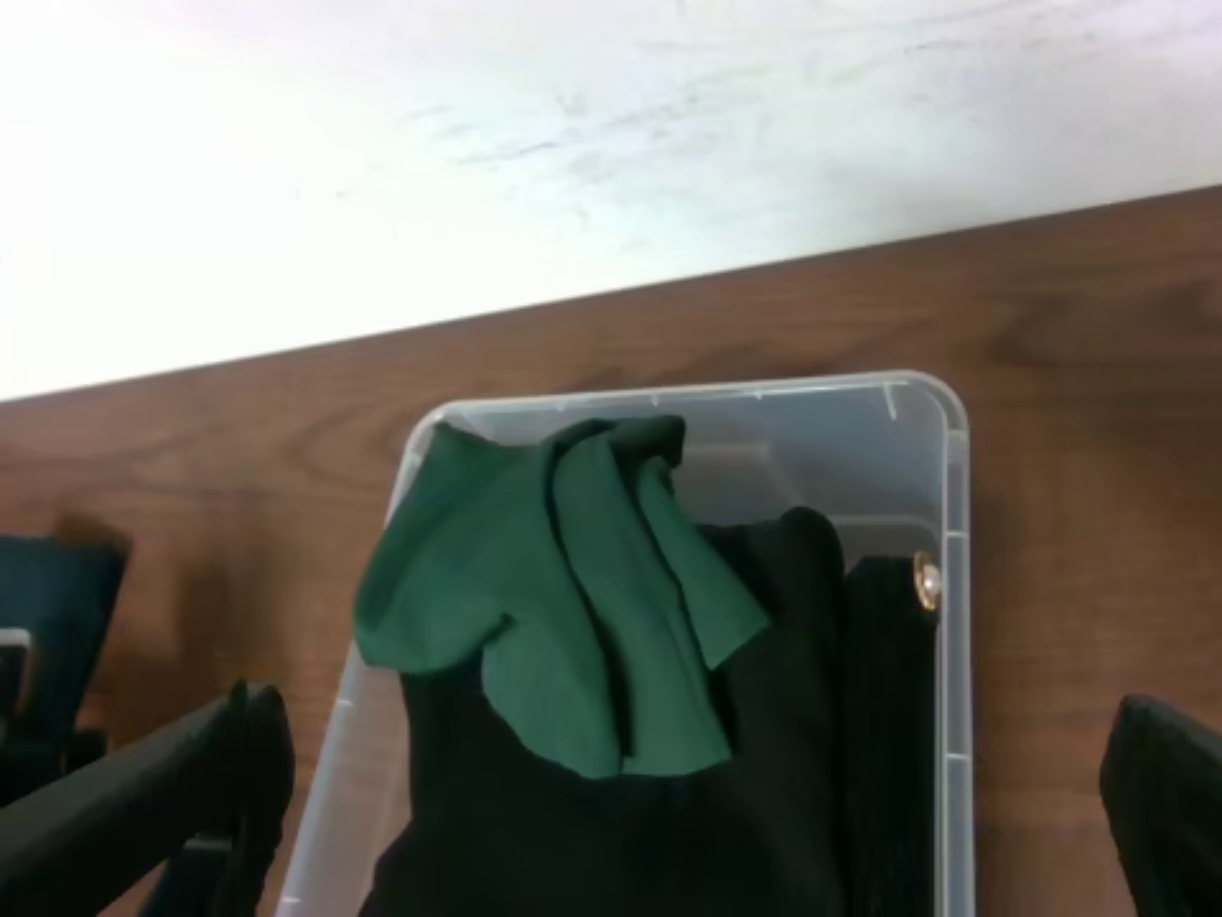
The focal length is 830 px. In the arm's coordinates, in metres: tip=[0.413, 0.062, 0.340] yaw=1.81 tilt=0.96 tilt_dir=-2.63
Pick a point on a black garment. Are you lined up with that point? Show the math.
Black garment: pixel (887, 699)
Going straight down, the gripper lands at: (935, 848)
Error right in the picture: about -0.012 m
Error up in the picture: about 0.052 m
Picture right, in the arm's axes = (cos(yaw), sin(yaw)) = (cos(1.81), sin(1.81)) = (-0.237, 0.972)
Picture up, in the arm's axes = (-sin(yaw), cos(yaw)) = (-0.972, -0.237)
Move = error right * picture right + error up * picture up = -0.012 * (-0.237, 0.972) + 0.052 * (-0.972, -0.237) = (-0.048, -0.024) m
Goal = tip + move = (0.413, 0.062) + (-0.048, -0.024) = (0.365, 0.038) m
Distance to move = sqrt((-0.048)^2 + (-0.024)^2) = 0.054 m
Lined up (within 0.02 m)? 0.054 >= 0.02, so no
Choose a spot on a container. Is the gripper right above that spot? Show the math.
Container: pixel (841, 444)
Going straight down, the gripper lands at: (935, 848)
Error right in the picture: about -0.025 m
Error up in the picture: about 0.177 m
Picture right, in the arm's axes = (cos(yaw), sin(yaw)) = (cos(1.81), sin(1.81)) = (-0.237, 0.972)
Picture up, in the arm's axes = (-sin(yaw), cos(yaw)) = (-0.972, -0.237)
Move = error right * picture right + error up * picture up = -0.025 * (-0.237, 0.972) + 0.177 * (-0.972, -0.237) = (-0.166, -0.066) m
Goal = tip + move = (0.413, 0.062) + (-0.166, -0.066) = (0.247, -0.004) m
Distance to move = sqrt((-0.166)^2 + (-0.066)^2) = 0.179 m
Lined up (within 0.02 m)? 0.179 >= 0.02, so no
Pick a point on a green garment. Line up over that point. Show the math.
Green garment: pixel (546, 564)
Going straight down, the gripper lands at: (935, 848)
Error right in the picture: about -0.133 m
Error up in the picture: about 0.102 m
Picture right, in the arm's axes = (cos(yaw), sin(yaw)) = (cos(1.81), sin(1.81)) = (-0.237, 0.972)
Picture up, in the arm's axes = (-sin(yaw), cos(yaw)) = (-0.972, -0.237)
Move = error right * picture right + error up * picture up = -0.133 * (-0.237, 0.972) + 0.102 * (-0.972, -0.237) = (-0.068, -0.153) m
Goal = tip + move = (0.413, 0.062) + (-0.068, -0.153) = (0.345, -0.091) m
Distance to move = sqrt((-0.068)^2 + (-0.153)^2) = 0.167 m
Lined up to begin with (within 0.02 m)? 0.167 >= 0.02, so no
